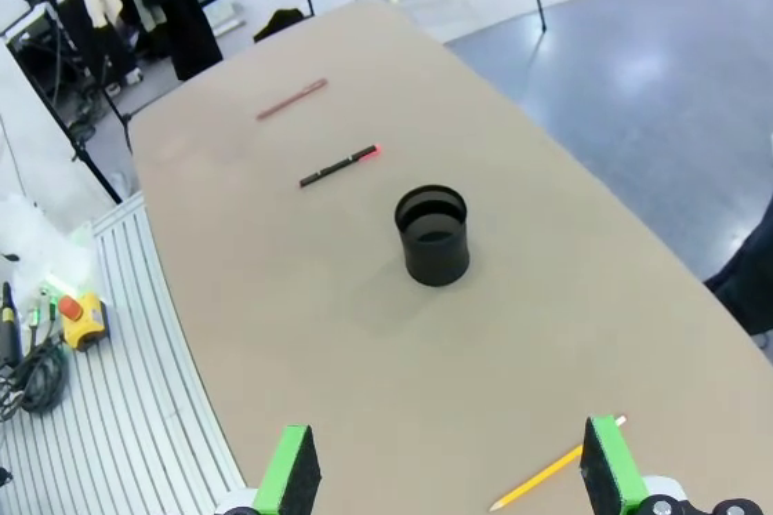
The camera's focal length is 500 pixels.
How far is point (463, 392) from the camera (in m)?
0.56
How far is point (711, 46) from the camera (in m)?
2.26
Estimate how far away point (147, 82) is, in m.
2.34
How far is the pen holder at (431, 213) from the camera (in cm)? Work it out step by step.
Actual size ≈ 12.2 cm
Edge pixels: (429, 185), (434, 286)
Size in the image = √((434 − 429)² + (286 − 185)²) = 101 px
Distance from the camera = focal length × actual size ÷ size in the image = 500 × 12.2 ÷ 101 = 60.4 cm
